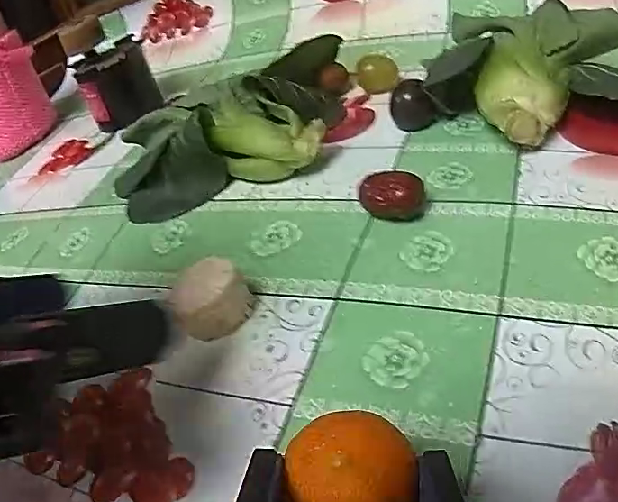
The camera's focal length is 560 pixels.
Question: Is the point at (517,324) farther from the camera than the point at (271,236), or is it the other way around?
Answer: point at (271,236)

Question: Range to the point at (153,426) in mm? Just the number.
Answer: 177

Question: Give the depth of the point at (296,122) relative to the camera. Answer in mm. Just the number.
Answer: 265

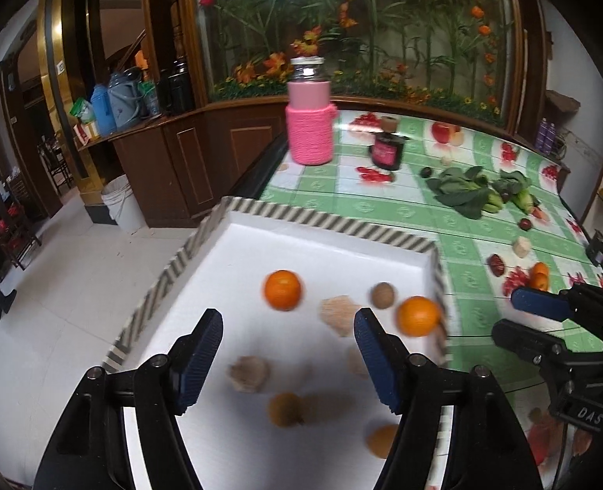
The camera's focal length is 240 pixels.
Question: Is the point at (305,133) farther from the camera than the point at (357,438), or is it the other way around?
Answer: point at (305,133)

Question: Range to the point at (307,311) in mm? Just the number.
Answer: 191

Question: Give the depth of the point at (279,125) relative to the camera. Answer in mm. Just the number.
Answer: 1116

